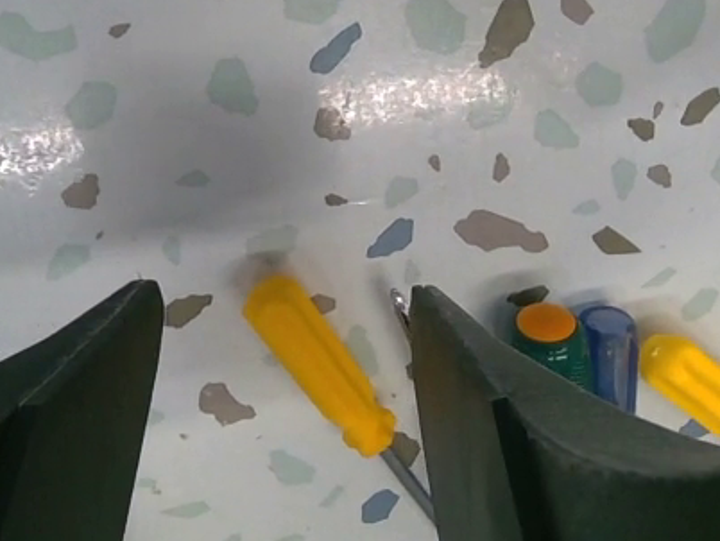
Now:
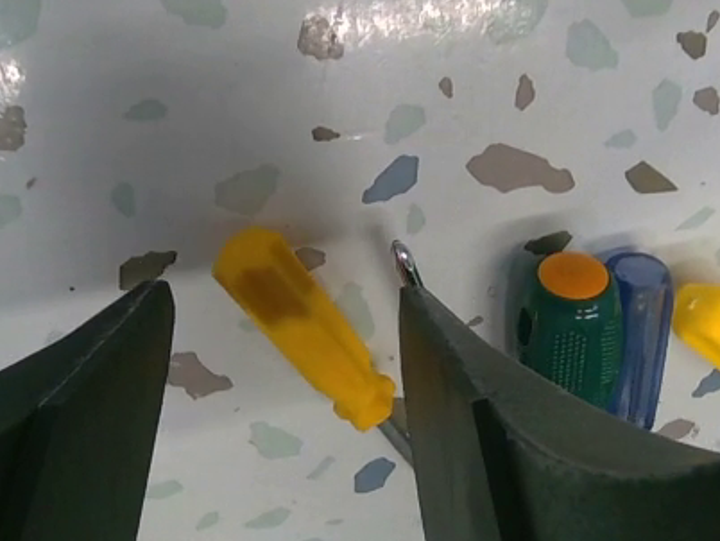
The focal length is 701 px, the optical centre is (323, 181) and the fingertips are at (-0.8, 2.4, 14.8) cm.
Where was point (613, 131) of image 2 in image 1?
[579, 200]
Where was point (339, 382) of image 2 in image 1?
[347, 413]
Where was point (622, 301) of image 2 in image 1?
[591, 346]
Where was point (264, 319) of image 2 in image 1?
[283, 354]
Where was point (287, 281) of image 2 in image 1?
[304, 322]
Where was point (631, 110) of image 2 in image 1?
[593, 183]
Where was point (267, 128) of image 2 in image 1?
[289, 194]
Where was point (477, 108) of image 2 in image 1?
[461, 180]
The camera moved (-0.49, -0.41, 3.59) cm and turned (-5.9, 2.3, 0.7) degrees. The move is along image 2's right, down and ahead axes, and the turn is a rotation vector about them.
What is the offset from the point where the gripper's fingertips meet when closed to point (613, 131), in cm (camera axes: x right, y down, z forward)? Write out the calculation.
Match in image 1: (579, 200)
Lens distortion: small
Without the rotation = (579, 200) rotated by (5.9, -2.3, -0.7) degrees = (548, 125)
Parallax in x = 548 - 613 = -65 px
Pixels from centre = 548 - 323 = 225 px
Depth = (focal length × move right - pixels from centre × move ahead) / parallax = (701 × (-0.49) - 225 × 3.59) / (-65) = (-343.49 - 807.75) / (-65) = -1151.24 / (-65) = 17.7 cm
Right of the camera = (x - centre x) × depth / focal length = (613 - 323) × 17.7 / 701 = 7.3 cm
Down from the camera = (y - centre y) × depth / focal length = (131 - 181) × 17.7 / 701 = -1.3 cm
From the fingertips = (right, down, depth) - fingertips = (7.3, -1.3, 17.7) - (-0.8, 2.4, 14.8) = (8.1, -3.7, 2.9) cm
If I closed now, would that point be between the fingertips? no
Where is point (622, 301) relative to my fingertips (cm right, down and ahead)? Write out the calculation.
Match in image 1: (591, 346)
Lens distortion: small
Without the rotation = (591, 346) rotated by (5.9, -2.3, -0.7) degrees = (556, 267)
Parallax in x = 556 - 622 = -66 px
Pixels from centre = 556 - 323 = 233 px
Depth = (focal length × move right - pixels from centre × move ahead) / parallax = (701 × (-0.49) - 233 × 3.59) / (-66) = (-343.49 - 836.47) / (-66) = -1179.96 / (-66) = 17.9 cm
Right of the camera = (x - centre x) × depth / focal length = (622 - 323) × 17.9 / 701 = 7.6 cm
Down from the camera = (y - centre y) × depth / focal length = (301 - 181) × 17.9 / 701 = 3.1 cm
From the fingertips = (right, down, depth) - fingertips = (7.6, 3.1, 17.9) - (-0.8, 2.4, 14.8) = (8.4, 0.7, 3.1) cm
If I closed now, would that point be between the fingertips? no
